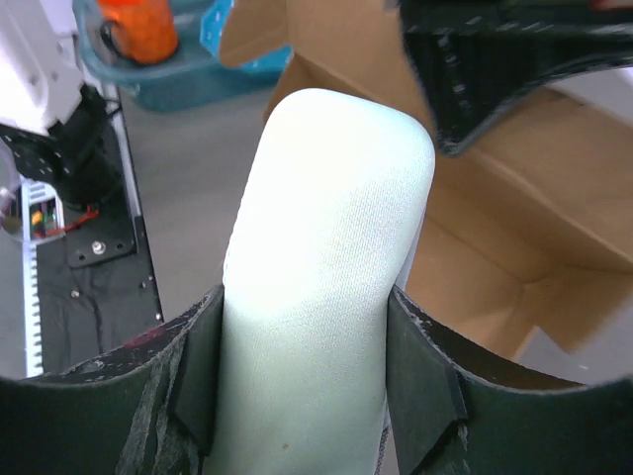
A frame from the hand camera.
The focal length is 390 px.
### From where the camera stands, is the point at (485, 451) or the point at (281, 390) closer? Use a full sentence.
Looking at the point at (485, 451) and the point at (281, 390), what sits nearer the lens is the point at (485, 451).

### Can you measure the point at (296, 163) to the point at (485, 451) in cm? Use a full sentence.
A straight line from the point at (296, 163) to the point at (485, 451) would be 10.2 cm long.

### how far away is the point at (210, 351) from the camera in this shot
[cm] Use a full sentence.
From where the picture was taken, the point at (210, 351) is about 12.1 cm away.

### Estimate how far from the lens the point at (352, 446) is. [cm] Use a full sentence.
The point at (352, 446) sits 13.7 cm from the camera.

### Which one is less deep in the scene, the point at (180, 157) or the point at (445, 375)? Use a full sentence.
Looking at the point at (180, 157) and the point at (445, 375), the camera sits closer to the point at (445, 375).

